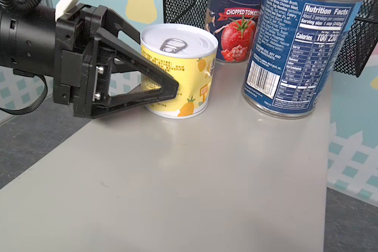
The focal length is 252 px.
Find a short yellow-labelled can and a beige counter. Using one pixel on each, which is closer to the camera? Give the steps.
Short yellow-labelled can: pixel (179, 73), depth ≈ 22.5 cm
Beige counter: pixel (159, 194), depth ≈ 18.4 cm
Depths: 18.4 < 22.5
Closer to the camera: beige counter
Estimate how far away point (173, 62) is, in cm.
21.9
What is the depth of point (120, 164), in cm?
20.1
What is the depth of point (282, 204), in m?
0.19
